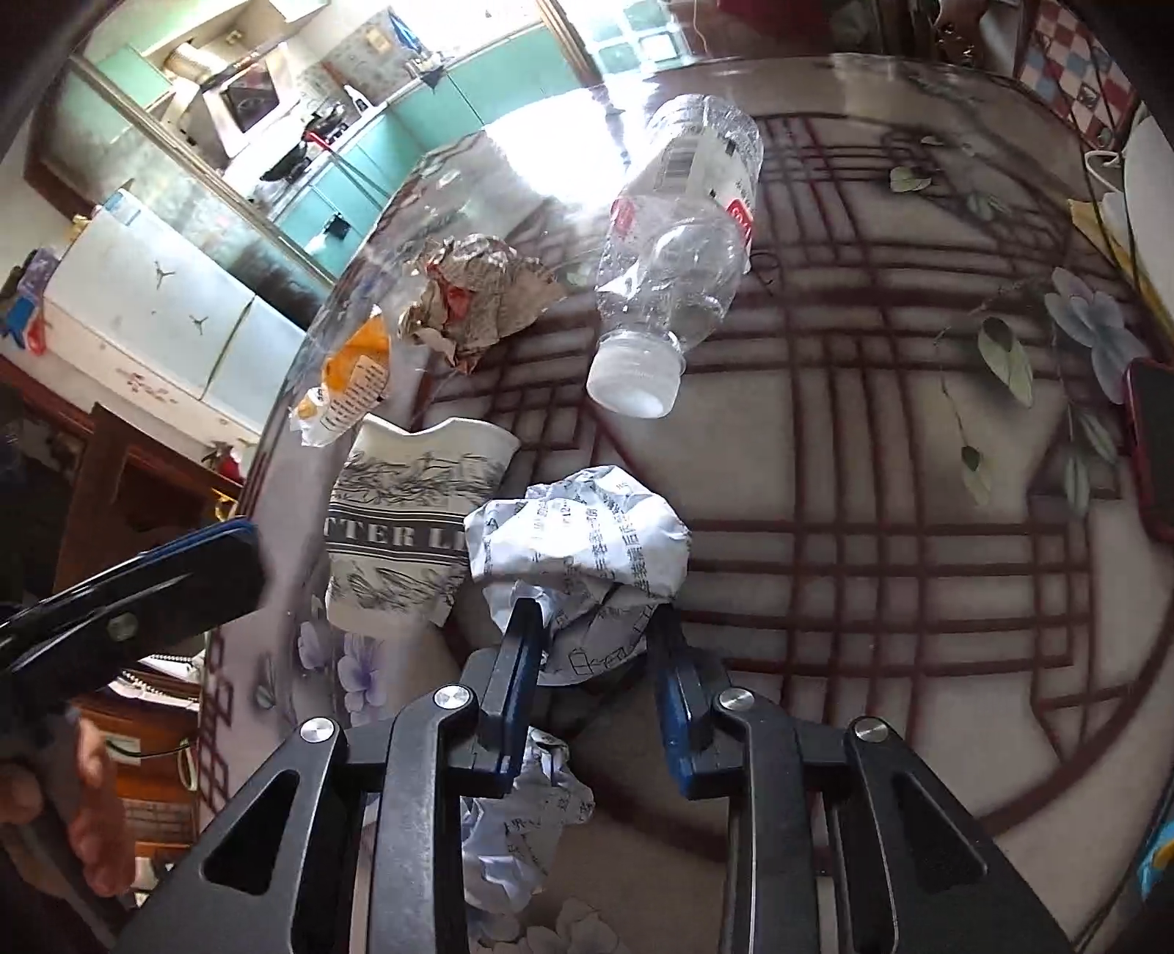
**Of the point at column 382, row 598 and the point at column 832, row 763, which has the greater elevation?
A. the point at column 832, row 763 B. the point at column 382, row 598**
A

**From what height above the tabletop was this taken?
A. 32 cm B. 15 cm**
B

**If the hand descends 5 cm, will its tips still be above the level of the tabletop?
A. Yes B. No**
B

